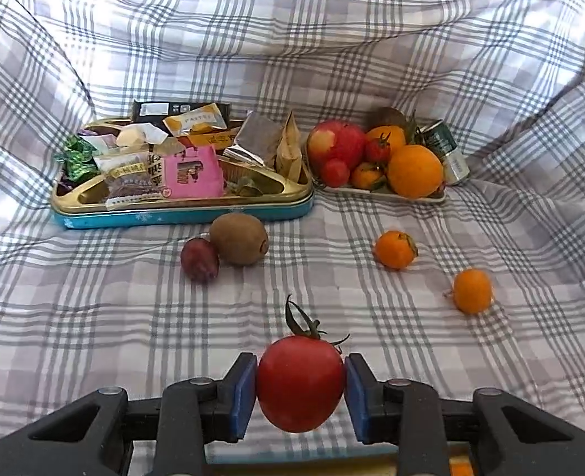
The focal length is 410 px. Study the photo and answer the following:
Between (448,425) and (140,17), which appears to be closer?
(448,425)

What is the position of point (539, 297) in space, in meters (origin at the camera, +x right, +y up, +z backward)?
(0.287, -0.065, -0.416)

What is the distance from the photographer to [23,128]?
41.0 cm

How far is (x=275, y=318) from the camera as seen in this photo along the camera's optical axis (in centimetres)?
35.7

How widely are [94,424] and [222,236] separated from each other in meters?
0.311

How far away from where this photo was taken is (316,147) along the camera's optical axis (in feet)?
1.662

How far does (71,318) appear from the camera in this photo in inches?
12.67

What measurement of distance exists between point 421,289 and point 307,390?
0.300 meters

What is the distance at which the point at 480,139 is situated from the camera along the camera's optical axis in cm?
59.6

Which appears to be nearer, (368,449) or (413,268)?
(368,449)

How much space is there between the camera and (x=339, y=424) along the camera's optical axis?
0.281 m

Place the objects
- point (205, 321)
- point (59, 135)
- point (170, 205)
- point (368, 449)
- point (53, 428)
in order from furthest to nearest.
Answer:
point (59, 135)
point (170, 205)
point (205, 321)
point (368, 449)
point (53, 428)

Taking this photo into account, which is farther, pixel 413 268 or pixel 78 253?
pixel 413 268

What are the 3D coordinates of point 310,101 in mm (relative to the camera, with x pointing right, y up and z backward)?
(26, 205, -597)

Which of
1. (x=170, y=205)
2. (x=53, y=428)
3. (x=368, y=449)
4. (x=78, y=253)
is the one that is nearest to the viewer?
(x=53, y=428)

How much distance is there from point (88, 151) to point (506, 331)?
0.504m

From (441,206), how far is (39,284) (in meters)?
0.488

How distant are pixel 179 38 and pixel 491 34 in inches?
16.54

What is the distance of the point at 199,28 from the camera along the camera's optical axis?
45.2 centimetres

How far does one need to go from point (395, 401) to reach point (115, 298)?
0.309m

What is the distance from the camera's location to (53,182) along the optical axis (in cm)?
44.6

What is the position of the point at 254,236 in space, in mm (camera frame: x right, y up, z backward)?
(-36, 2, -385)

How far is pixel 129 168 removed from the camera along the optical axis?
1.351 ft
